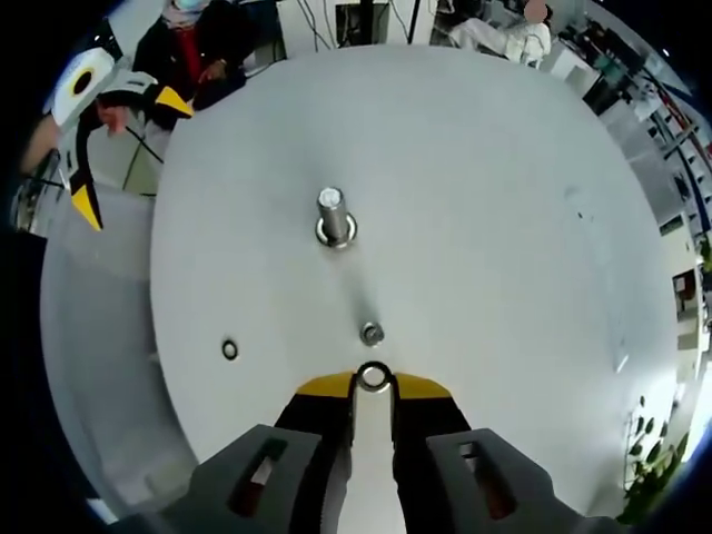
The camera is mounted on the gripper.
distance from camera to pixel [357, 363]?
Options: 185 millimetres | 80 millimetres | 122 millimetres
185 millimetres
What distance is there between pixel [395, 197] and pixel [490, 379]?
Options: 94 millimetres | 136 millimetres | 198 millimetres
198 millimetres
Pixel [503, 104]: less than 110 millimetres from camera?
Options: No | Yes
No
